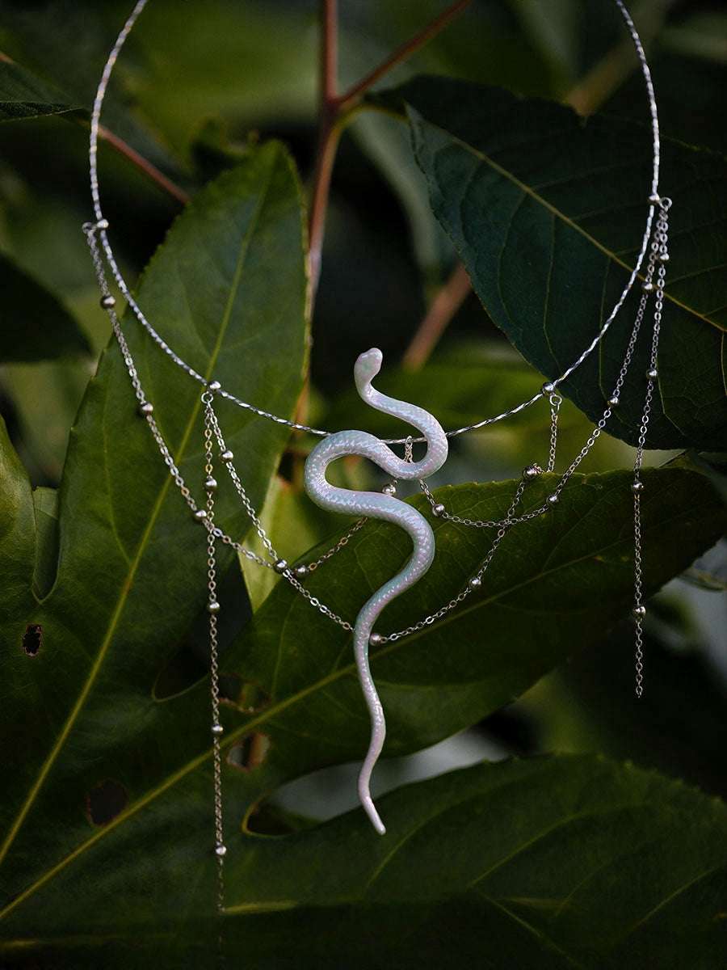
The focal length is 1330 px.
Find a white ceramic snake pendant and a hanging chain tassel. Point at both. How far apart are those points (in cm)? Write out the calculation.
White ceramic snake pendant: pixel (378, 510), depth ~ 28.6 cm
Hanging chain tassel: pixel (213, 639), depth ~ 29.4 cm
Offset across the image ~ 4.6 cm
Depth offset = 29.4 - 28.6 = 0.8 cm
Total distance = sqrt(offset across the image**2 + depth offset**2) = sqrt(4.6**2 + 0.8**2) = 4.7 cm
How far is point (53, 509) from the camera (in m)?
0.29
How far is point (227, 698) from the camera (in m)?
0.29
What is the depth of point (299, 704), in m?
0.29
